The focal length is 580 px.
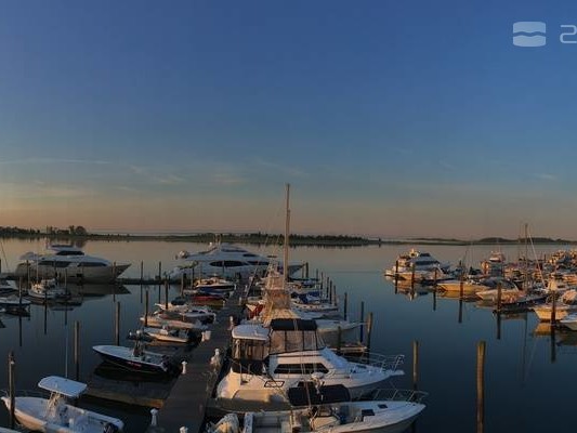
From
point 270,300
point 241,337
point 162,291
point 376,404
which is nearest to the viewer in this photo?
point 376,404

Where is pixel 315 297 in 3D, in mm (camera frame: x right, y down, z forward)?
(2104, 6431, 46451)

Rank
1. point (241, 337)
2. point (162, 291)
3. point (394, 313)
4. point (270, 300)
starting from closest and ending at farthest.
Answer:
point (241, 337) → point (270, 300) → point (394, 313) → point (162, 291)

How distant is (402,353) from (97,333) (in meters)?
18.3

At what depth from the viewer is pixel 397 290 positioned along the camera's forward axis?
6478cm

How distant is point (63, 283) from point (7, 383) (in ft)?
133

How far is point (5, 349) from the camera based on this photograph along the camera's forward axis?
30763 mm

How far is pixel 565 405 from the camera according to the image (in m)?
23.5

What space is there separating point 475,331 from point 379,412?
81.4ft

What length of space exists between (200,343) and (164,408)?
10.1m

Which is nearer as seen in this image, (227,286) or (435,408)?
(435,408)

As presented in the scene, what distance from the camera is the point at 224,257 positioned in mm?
67714

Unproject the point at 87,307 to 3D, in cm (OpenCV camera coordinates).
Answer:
(-1660, 756, 4692)

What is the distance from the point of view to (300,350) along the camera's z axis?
71.4 ft

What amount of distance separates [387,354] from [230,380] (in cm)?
1426

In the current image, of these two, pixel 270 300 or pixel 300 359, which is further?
pixel 270 300

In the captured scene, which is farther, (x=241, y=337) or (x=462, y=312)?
(x=462, y=312)

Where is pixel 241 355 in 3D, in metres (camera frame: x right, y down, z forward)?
(-1.74, 5.17, 21.49)

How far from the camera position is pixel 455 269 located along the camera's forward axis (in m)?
80.9

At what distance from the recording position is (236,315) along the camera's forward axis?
37.2 meters

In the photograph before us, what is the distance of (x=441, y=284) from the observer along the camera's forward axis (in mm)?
63533

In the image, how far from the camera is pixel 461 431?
1998 centimetres

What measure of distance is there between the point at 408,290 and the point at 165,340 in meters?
39.8
